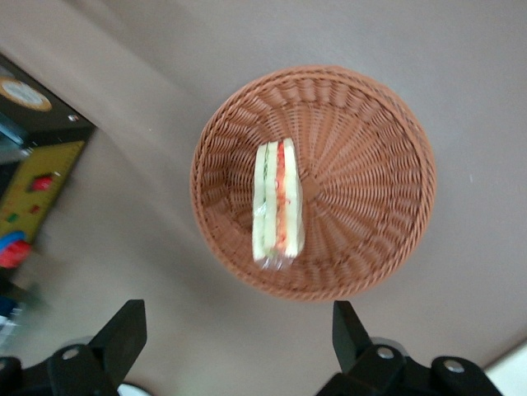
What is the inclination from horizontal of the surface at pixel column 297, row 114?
7°
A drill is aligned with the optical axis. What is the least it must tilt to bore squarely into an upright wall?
73°
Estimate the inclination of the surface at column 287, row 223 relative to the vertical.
50°
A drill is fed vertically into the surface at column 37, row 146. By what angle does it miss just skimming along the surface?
1°
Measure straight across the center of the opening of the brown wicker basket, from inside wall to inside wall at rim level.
0.272 m
